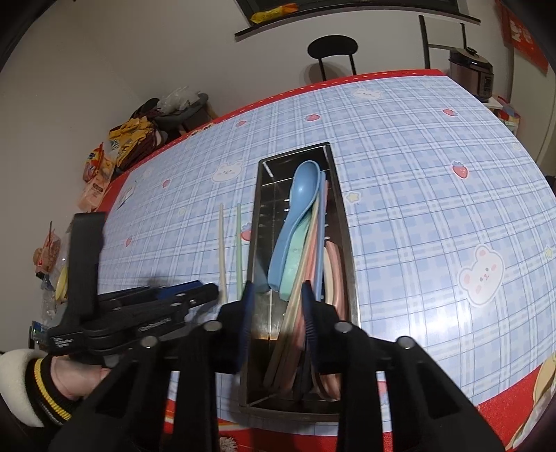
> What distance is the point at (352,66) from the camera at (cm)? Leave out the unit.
73.7
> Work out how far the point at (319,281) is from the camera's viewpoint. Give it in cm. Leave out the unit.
18.4
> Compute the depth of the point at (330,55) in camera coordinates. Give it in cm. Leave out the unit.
72.8
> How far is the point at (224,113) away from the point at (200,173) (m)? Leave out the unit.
1.022
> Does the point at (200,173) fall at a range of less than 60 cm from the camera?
yes
